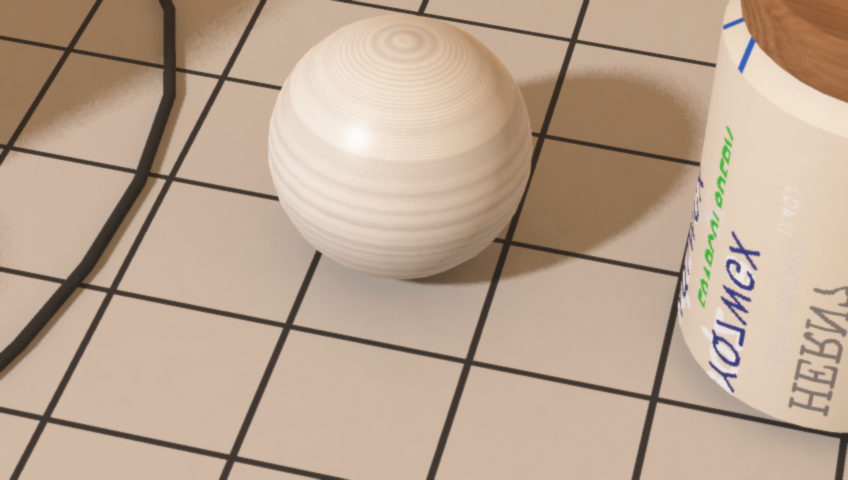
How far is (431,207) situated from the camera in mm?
522

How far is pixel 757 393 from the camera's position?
1.709ft

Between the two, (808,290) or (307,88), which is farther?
(307,88)

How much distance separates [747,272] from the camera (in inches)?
19.80

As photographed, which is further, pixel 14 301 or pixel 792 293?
pixel 14 301

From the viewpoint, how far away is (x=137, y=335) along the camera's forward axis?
21.40 inches

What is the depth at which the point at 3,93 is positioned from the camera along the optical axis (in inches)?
24.19

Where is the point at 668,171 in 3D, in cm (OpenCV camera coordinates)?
(6.7, -1.9, 60.0)

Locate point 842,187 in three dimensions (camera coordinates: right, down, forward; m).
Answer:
(0.091, -0.011, 0.472)

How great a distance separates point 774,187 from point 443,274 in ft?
0.365

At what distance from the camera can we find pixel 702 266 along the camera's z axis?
52.1 cm

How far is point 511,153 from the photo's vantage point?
1.743ft

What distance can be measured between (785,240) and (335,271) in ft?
0.422

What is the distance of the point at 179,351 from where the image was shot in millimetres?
540

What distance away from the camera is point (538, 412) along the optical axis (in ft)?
1.735

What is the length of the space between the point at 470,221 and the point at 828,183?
9.5cm

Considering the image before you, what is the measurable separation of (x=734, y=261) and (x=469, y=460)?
0.078 metres

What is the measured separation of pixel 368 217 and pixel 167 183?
86 millimetres

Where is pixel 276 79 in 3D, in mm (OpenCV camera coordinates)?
(-42, -46, 624)
